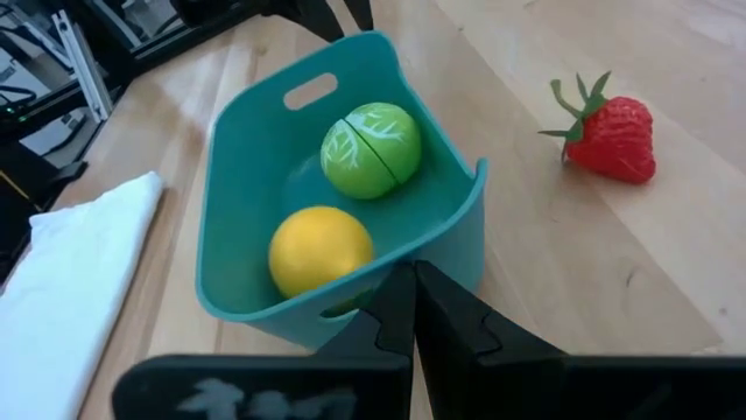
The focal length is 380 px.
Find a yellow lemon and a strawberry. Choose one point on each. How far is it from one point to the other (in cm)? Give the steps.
Yellow lemon: at (322, 244), depth ≈ 14.2 cm
Strawberry: at (607, 146), depth ≈ 14.7 cm
Offset in the image plane ≈ 11.8 cm
Depth offset = 14.7 - 14.2 = 0.5 cm
Total distance = sqrt(offset in the image plane^2 + depth offset^2) = sqrt(11.8^2 + 0.5^2) = 11.8 cm
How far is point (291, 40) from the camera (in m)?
0.409
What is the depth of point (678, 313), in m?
0.121
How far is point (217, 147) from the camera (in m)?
0.189
